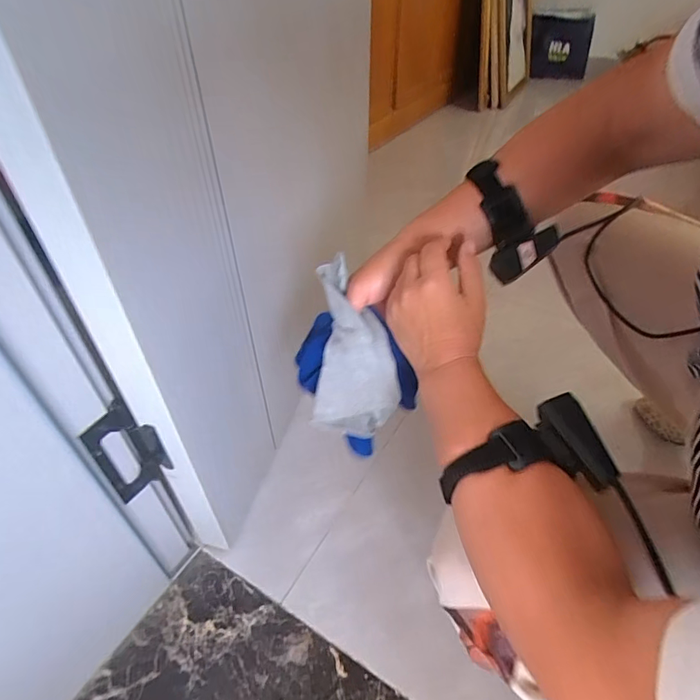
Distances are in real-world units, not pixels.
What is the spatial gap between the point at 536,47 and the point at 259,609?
8.522 ft

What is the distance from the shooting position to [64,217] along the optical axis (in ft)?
0.975

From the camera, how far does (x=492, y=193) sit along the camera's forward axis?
42.7 cm

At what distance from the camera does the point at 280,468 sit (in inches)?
28.46

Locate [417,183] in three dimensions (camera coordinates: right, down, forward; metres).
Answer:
(0.279, -0.684, 1.858)

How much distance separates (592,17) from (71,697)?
9.712 feet

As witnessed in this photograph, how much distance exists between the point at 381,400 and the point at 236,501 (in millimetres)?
338

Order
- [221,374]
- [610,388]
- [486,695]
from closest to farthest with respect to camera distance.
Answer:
[486,695] → [221,374] → [610,388]

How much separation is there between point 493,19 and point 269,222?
124.2cm

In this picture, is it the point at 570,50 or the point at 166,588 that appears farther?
the point at 570,50

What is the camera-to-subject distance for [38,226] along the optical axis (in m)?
0.307

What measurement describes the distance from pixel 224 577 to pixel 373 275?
1.481ft

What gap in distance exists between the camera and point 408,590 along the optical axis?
0.586 metres

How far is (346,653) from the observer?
54.5cm

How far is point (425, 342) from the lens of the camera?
397 millimetres

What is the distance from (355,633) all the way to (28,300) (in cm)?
51.0

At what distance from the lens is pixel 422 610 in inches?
22.38

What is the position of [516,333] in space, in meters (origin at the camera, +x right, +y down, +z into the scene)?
(0.350, -0.034, 0.947)

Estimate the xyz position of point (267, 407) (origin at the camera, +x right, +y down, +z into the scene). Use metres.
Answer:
(-0.137, 0.095, 0.747)

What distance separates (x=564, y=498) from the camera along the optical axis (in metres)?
0.285

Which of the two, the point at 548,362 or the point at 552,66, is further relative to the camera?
the point at 552,66

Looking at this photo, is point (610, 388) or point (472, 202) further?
point (610, 388)

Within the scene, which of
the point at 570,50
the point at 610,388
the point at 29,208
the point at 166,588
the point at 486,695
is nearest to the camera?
the point at 29,208
